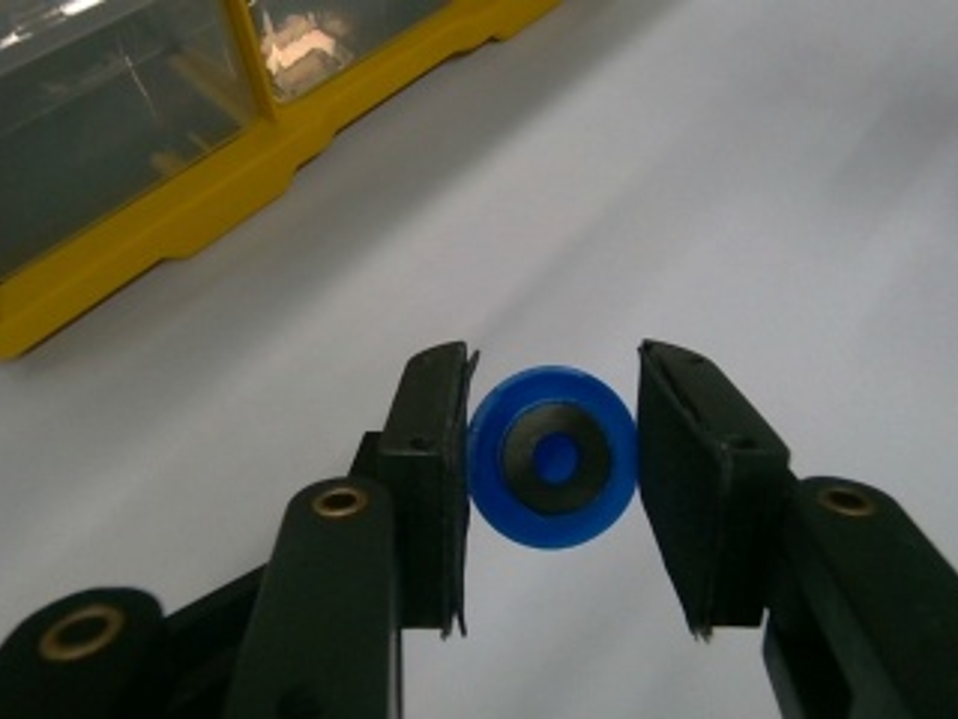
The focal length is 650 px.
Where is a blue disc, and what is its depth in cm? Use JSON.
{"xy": [552, 444], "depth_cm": 9.4}
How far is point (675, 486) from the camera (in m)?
0.09
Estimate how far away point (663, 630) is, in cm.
19.2
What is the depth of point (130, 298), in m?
0.24
